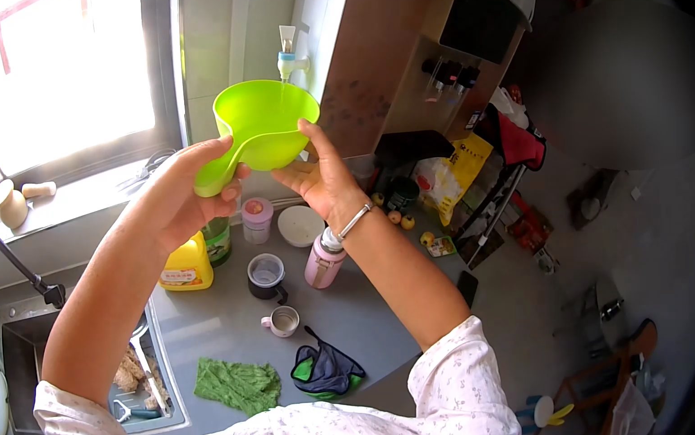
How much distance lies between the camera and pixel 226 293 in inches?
42.39

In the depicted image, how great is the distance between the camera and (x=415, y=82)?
1.609ft

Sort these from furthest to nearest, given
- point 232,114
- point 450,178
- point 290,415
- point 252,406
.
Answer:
point 450,178 > point 252,406 > point 232,114 > point 290,415

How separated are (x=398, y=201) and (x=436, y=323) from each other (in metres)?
0.683

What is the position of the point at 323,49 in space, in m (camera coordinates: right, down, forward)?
(-0.026, -0.239, 0.345)

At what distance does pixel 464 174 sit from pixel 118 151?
3.470ft

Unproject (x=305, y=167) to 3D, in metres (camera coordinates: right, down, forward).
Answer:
(-0.064, -0.077, 0.420)

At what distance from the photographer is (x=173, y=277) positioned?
54.0cm

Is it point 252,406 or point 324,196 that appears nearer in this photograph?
point 324,196

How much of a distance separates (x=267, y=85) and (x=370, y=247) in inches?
11.81

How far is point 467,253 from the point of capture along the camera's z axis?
2.131 meters

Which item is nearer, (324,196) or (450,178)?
(324,196)

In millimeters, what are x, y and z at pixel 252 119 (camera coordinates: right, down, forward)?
(-149, -158, 408)

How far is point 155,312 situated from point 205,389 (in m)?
0.243

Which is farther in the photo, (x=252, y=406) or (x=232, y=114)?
(x=252, y=406)

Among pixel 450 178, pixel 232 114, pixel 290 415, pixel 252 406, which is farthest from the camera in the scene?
pixel 450 178

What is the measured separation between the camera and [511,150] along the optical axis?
698mm

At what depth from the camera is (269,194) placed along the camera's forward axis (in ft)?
2.731

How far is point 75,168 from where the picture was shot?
0.498 m

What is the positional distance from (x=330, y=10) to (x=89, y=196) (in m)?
0.673

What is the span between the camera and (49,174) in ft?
1.476

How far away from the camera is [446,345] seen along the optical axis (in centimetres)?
28.8

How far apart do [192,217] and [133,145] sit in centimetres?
56.6
